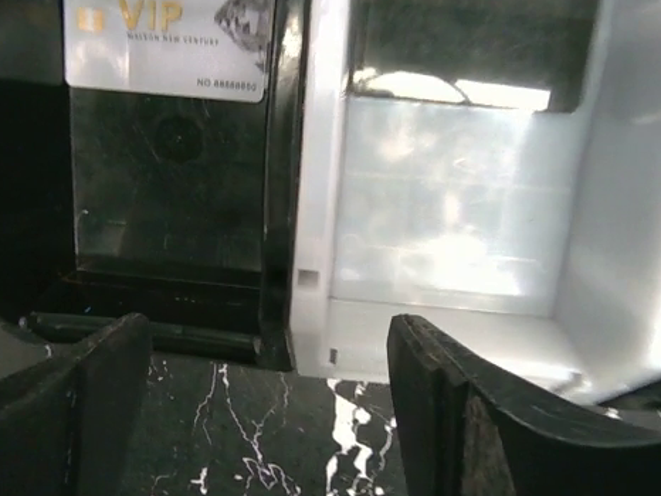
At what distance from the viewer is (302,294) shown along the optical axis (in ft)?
0.574

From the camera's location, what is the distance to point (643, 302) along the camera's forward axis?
185mm

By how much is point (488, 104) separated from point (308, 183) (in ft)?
0.347

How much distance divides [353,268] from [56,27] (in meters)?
0.162

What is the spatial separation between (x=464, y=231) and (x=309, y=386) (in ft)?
0.336

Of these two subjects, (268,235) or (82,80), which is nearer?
(268,235)

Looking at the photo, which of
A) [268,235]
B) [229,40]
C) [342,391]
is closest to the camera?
[268,235]

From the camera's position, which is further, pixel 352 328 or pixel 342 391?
pixel 342 391

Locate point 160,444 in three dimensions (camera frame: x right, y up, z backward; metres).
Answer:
(-0.087, -0.101, -0.280)

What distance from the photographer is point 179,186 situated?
0.246 metres

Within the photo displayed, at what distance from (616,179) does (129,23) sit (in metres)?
0.200

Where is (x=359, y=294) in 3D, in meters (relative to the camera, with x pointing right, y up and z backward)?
(0.013, -0.021, -0.255)

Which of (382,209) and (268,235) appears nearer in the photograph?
(268,235)

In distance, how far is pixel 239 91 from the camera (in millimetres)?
233

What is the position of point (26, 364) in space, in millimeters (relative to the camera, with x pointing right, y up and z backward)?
(-155, -60, -273)

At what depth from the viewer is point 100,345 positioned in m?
0.114

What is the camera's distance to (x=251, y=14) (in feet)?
0.738

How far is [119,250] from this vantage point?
0.255 meters

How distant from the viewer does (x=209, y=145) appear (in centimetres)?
24.1

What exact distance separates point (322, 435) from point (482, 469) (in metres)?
0.197

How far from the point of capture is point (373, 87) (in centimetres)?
23.4

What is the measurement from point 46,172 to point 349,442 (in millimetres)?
187

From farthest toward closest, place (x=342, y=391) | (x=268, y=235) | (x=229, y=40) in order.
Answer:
(x=342, y=391), (x=229, y=40), (x=268, y=235)
